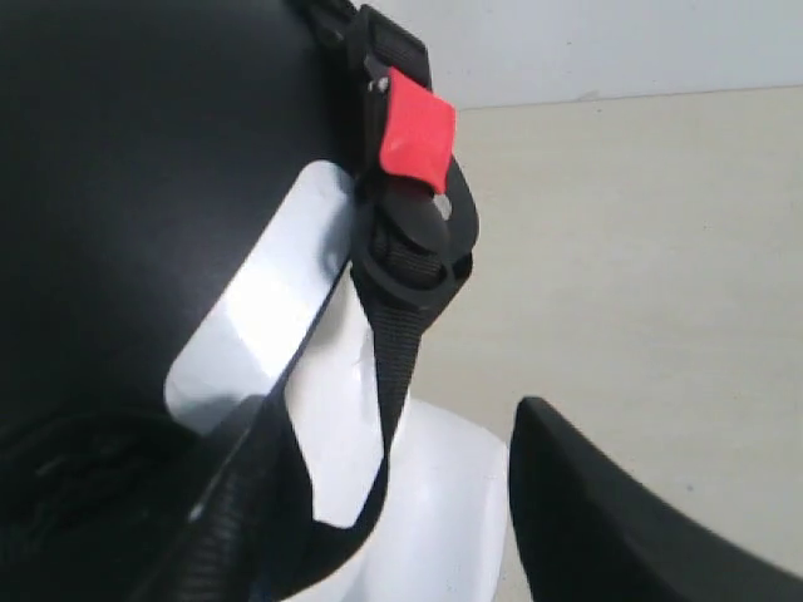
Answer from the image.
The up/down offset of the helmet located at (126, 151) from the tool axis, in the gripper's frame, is 5.2 cm up.
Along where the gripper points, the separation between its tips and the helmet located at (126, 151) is 2.3 cm.
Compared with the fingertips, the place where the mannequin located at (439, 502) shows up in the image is lower.
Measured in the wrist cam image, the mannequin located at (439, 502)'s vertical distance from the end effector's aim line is 18.6 cm down.
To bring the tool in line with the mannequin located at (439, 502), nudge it right.
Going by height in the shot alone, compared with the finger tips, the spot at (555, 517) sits lower.
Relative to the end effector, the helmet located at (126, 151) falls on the left.
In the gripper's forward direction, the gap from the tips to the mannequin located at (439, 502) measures 19.9 cm.
